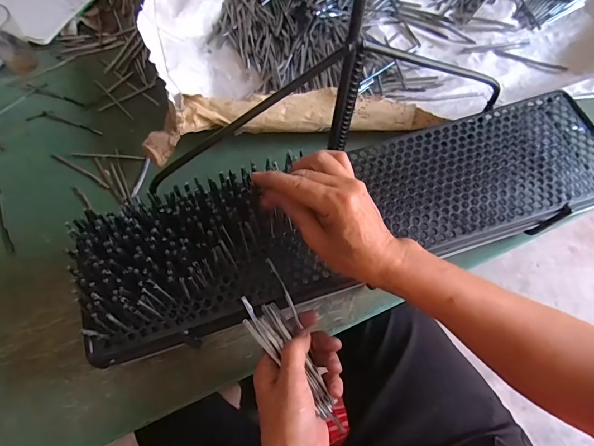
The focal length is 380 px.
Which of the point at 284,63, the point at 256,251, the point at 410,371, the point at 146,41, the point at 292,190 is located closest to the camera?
the point at 292,190

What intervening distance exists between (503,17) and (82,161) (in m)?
0.702

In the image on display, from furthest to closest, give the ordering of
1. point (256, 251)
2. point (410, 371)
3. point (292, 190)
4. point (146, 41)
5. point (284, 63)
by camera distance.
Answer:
point (284, 63), point (146, 41), point (410, 371), point (256, 251), point (292, 190)

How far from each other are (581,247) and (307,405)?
3.902ft

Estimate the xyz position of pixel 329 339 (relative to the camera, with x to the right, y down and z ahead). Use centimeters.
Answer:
(2.9, 10.6, 34.6)

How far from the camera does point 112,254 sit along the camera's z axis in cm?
34.5

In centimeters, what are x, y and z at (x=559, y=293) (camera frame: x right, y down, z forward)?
(74.4, 19.9, 111.3)

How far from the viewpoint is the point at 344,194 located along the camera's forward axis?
28.9cm

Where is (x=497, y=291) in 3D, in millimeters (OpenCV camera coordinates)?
(162, 56, 316)

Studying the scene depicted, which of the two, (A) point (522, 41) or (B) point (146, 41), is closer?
(B) point (146, 41)

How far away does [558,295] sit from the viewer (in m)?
1.112

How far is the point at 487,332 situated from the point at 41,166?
575 mm

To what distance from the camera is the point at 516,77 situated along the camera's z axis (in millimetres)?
593

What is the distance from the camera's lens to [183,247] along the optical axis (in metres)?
0.345

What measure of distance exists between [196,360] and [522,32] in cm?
69.7

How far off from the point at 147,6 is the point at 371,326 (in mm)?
551

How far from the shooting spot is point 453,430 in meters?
0.425

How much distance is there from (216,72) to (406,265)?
0.444 m

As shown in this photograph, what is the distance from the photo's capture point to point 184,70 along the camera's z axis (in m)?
0.561

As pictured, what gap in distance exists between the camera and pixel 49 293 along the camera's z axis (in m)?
0.450

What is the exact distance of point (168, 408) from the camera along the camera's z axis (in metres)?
0.419

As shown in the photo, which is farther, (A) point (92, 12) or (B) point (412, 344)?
(A) point (92, 12)

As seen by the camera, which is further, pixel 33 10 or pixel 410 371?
pixel 33 10
